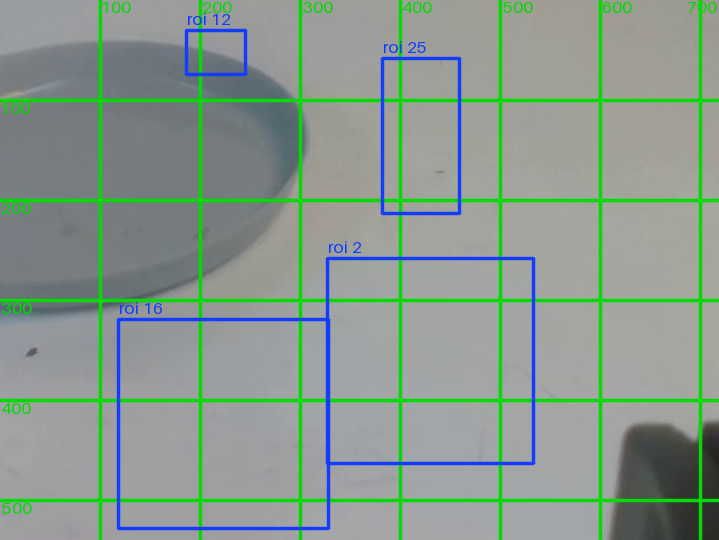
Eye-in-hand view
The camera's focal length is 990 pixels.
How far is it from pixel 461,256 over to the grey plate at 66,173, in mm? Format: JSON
{"value_mm": 176}
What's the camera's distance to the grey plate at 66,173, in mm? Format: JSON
{"value_mm": 428}
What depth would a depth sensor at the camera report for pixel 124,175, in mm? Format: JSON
{"value_mm": 429}
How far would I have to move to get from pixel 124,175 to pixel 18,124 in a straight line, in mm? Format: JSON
{"value_mm": 68}
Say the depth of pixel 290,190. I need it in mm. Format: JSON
{"value_mm": 404}
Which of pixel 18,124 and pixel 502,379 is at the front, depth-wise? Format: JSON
{"value": "pixel 502,379"}
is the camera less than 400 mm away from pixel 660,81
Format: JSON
{"value": false}
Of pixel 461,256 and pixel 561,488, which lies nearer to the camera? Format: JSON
{"value": "pixel 561,488"}
